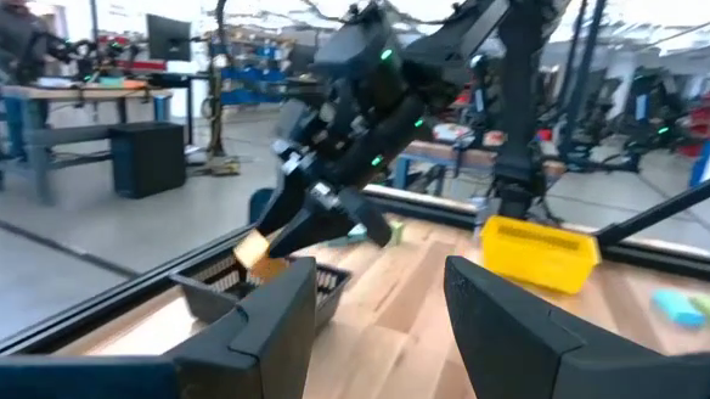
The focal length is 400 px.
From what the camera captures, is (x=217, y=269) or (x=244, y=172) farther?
(x=244, y=172)

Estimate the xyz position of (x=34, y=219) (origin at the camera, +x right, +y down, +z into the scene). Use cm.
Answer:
(-223.6, 14.1, 269.0)

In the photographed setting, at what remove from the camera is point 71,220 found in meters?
2.74

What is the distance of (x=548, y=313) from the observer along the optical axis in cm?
7.1

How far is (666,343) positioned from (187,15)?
4.36 m

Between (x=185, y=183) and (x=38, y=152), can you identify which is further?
(x=185, y=183)

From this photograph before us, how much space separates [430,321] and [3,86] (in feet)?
11.16

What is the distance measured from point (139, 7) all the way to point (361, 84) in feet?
12.96

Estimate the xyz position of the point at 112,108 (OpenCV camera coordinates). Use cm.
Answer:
(-233.6, -87.1, 375.4)

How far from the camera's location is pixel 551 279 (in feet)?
1.79

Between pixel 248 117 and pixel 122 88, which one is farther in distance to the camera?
pixel 248 117

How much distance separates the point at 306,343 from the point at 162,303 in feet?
1.33

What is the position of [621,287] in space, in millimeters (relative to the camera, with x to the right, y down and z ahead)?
(391, 129, 573)

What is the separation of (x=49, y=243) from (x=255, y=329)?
3.00 meters

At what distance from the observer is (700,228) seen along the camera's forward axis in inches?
124.24

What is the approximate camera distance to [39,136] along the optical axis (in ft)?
9.86

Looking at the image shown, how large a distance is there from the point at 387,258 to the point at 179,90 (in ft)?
13.24

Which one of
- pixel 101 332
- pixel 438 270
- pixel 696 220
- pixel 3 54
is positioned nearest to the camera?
pixel 101 332

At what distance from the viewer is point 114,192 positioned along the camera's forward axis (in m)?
3.38

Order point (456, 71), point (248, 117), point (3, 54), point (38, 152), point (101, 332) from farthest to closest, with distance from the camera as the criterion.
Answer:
point (248, 117) > point (38, 152) > point (3, 54) > point (101, 332) > point (456, 71)

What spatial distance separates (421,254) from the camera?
622 millimetres

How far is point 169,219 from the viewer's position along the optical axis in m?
2.90

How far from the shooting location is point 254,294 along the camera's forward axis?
0.260 feet
